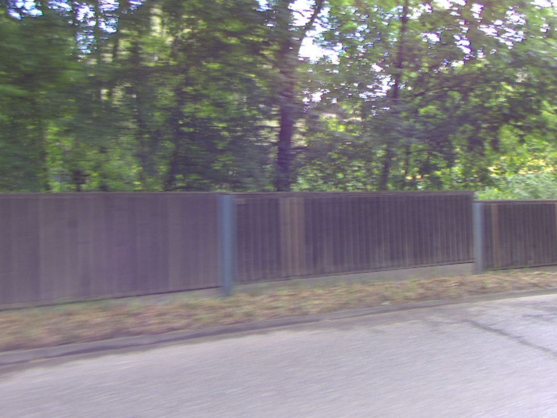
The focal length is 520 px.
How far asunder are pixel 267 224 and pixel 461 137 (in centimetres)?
721

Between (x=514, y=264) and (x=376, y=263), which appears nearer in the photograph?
(x=376, y=263)

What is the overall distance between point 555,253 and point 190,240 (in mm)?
6133

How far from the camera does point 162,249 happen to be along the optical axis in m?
5.34

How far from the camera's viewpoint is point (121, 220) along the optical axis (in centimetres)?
508

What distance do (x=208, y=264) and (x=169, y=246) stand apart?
50cm

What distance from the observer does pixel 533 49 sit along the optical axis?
8368 mm

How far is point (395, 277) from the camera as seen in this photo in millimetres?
6900

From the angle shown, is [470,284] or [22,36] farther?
[470,284]

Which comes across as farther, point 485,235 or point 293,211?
point 485,235

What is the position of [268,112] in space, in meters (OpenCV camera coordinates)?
(-0.18, -1.62, 9.00)

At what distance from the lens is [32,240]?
15.1 ft

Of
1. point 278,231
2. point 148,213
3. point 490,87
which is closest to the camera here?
point 148,213

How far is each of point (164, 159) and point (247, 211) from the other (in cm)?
318

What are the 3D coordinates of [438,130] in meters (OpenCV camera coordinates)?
(3.20, -1.53, 10.67)

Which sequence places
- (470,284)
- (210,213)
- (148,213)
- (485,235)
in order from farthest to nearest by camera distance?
(485,235) > (470,284) > (210,213) > (148,213)

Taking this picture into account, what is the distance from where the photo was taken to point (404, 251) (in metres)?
7.07

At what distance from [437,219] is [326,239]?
1.84 m

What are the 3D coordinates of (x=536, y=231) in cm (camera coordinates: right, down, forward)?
(393, 31, 831)

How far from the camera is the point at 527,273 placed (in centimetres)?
792

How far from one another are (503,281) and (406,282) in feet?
5.52

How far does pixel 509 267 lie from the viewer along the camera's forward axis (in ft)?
26.5

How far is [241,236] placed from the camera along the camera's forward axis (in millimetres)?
5830
